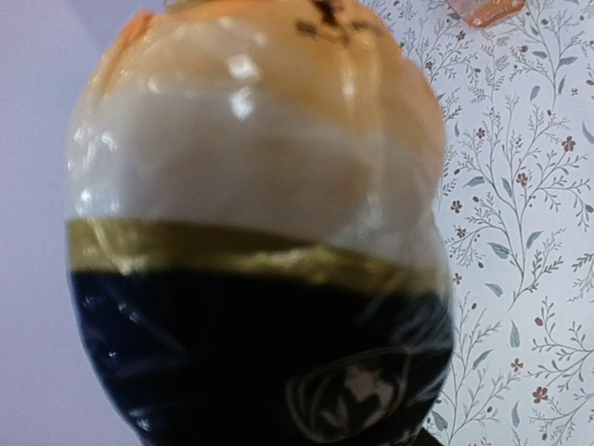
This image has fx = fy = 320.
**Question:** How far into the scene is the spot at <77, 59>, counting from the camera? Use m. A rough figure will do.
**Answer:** 0.49 meters

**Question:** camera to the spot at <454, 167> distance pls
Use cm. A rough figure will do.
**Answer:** 39 centimeters

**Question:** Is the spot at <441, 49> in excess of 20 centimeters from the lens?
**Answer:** Yes

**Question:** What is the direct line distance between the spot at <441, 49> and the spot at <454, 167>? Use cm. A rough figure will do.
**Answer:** 21 centimeters

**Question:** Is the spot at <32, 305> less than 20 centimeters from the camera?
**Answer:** No

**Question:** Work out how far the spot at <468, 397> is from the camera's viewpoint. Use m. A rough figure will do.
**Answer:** 0.30 meters

